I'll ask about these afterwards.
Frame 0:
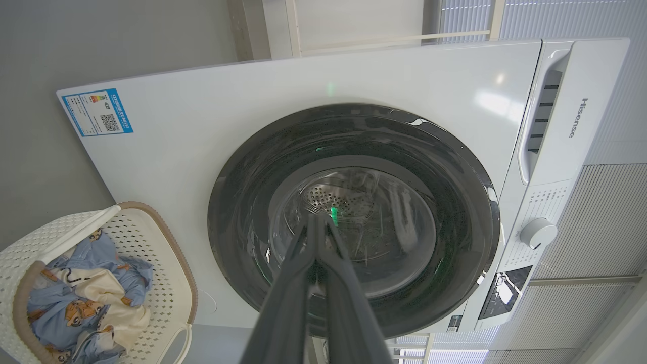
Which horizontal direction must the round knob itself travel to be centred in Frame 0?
left
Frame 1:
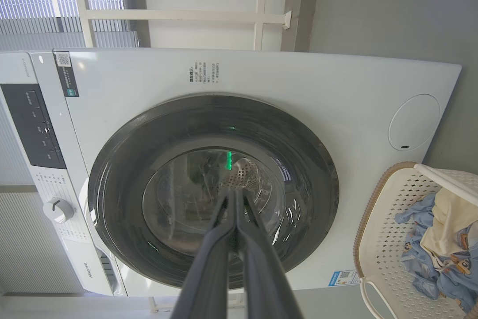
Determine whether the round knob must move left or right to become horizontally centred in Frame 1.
right
